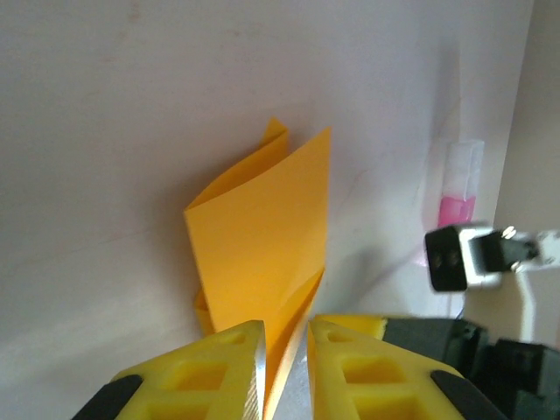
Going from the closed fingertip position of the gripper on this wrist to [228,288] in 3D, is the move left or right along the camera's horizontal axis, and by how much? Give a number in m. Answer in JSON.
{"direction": "left", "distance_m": 0.025}

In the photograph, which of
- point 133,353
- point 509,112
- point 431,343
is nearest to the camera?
point 133,353

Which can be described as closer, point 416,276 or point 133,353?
point 133,353

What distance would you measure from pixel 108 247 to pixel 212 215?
0.04 m

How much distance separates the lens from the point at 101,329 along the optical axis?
132mm

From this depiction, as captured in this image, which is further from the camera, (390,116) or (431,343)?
(390,116)

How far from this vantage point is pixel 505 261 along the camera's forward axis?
188 mm

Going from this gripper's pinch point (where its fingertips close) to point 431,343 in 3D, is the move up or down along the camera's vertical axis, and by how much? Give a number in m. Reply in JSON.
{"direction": "down", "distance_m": 0.030}

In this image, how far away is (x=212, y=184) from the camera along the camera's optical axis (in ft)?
0.49

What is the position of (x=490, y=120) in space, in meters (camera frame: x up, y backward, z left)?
(0.112, -0.429, -0.264)

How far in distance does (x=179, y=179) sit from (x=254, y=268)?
2.22 inches

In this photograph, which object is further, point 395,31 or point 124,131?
point 395,31

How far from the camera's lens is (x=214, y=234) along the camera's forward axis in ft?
0.48

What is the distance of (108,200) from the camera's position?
124mm

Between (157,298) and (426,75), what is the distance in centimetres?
26.2

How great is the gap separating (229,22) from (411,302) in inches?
12.96

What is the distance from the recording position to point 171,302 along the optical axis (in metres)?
0.15

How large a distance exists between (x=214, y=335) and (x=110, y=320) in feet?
0.24

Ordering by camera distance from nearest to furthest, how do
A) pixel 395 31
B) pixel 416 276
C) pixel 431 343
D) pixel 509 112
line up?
1. pixel 431 343
2. pixel 395 31
3. pixel 416 276
4. pixel 509 112

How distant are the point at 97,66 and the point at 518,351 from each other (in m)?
0.21

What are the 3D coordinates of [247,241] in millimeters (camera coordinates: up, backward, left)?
(-15, -160, 15)

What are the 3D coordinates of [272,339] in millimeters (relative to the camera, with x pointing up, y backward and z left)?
(-73, -194, 4)

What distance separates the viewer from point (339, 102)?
20.6 cm

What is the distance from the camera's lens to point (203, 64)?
13.8 centimetres

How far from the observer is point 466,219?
1.200ft

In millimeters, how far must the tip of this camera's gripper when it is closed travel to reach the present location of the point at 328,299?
158

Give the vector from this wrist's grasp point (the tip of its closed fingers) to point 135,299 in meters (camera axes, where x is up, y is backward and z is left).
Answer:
(-0.002, -0.046, 0.061)
